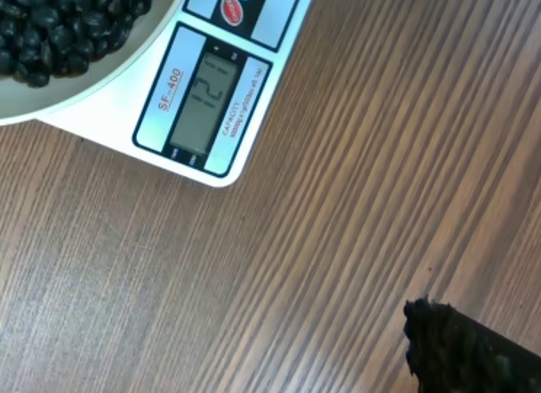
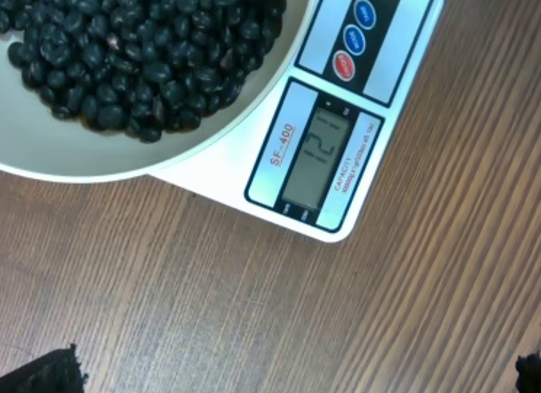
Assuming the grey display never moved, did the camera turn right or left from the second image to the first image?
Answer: right
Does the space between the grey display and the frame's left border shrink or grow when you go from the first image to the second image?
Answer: grow
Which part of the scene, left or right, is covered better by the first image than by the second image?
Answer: right
